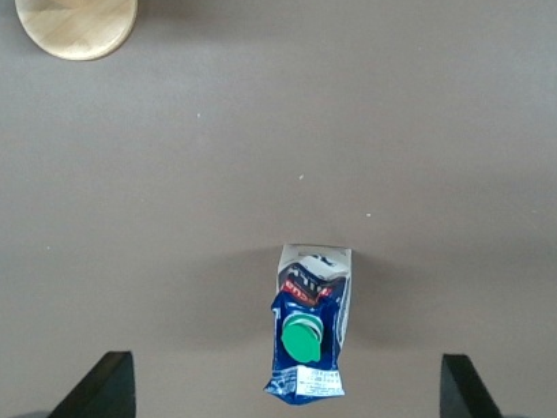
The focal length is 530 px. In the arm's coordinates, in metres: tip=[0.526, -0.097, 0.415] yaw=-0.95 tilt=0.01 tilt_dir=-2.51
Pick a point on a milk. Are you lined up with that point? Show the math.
Milk: at (313, 342)
Going straight down, the gripper lands at: (311, 207)
Gap right in the picture ≈ 0.004 m
Gap up in the picture ≈ -0.074 m
Picture right, in the arm's axes = (cos(yaw), sin(yaw)) = (cos(-0.95), sin(-0.95)) = (0.582, -0.813)
Picture up, in the arm's axes = (-sin(yaw), cos(yaw)) = (0.813, 0.582)
Move = gap right × picture right + gap up × picture up = 0.004 × (0.582, -0.813) + (-0.074) × (0.813, 0.582) = (-0.058, -0.046) m
Goal = tip + move = (0.526, -0.097) + (-0.058, -0.046) = (0.468, -0.143) m
Distance to move = √((-0.058)² + (-0.046)²) = 0.074 m
Lined up (within 0.02 m)? 0.074 ≥ 0.02, so no
